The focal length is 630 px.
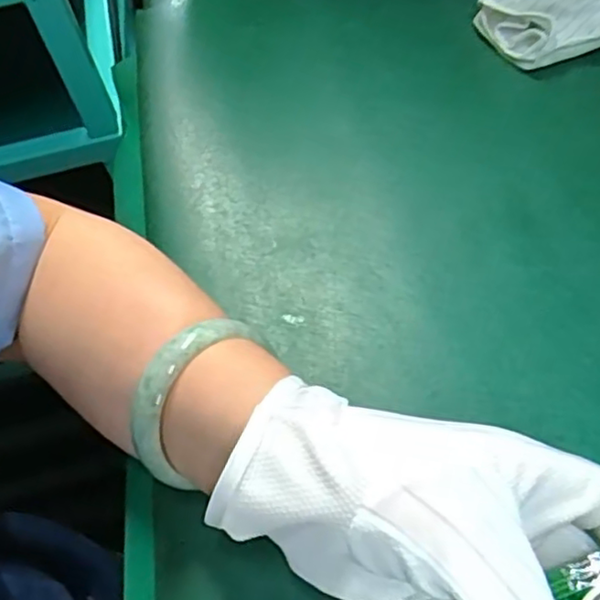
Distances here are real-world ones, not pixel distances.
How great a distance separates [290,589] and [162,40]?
1.286 ft

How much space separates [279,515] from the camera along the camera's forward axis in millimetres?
197

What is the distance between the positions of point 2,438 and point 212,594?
1.711 ft

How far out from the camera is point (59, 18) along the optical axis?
1.206ft

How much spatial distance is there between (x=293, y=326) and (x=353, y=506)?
14.9cm

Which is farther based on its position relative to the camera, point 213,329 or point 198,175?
point 198,175

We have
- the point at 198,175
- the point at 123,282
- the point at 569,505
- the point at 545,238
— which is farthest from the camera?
the point at 198,175

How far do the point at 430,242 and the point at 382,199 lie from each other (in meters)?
0.044

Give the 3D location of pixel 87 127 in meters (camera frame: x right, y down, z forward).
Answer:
(-0.144, -0.117, 0.429)

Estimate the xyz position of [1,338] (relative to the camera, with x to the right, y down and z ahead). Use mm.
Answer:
(-140, 18, 301)

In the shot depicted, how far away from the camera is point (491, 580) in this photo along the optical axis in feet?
0.581

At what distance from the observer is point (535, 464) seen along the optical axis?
20.7cm

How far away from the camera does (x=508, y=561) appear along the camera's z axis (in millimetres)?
180

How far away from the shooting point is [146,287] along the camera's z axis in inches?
10.73

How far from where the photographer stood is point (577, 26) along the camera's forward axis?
1.369 ft

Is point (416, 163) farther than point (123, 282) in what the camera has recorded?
Yes

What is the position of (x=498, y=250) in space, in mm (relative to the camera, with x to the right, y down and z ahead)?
(110, -28, 345)

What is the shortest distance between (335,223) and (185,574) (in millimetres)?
204

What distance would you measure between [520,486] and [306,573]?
79 millimetres

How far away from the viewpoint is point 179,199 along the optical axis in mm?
383

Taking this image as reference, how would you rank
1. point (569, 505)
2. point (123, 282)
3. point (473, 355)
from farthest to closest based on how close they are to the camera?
point (473, 355) > point (123, 282) > point (569, 505)

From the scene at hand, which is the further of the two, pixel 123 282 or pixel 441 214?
pixel 441 214

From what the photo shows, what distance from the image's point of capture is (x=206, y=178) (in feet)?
1.287
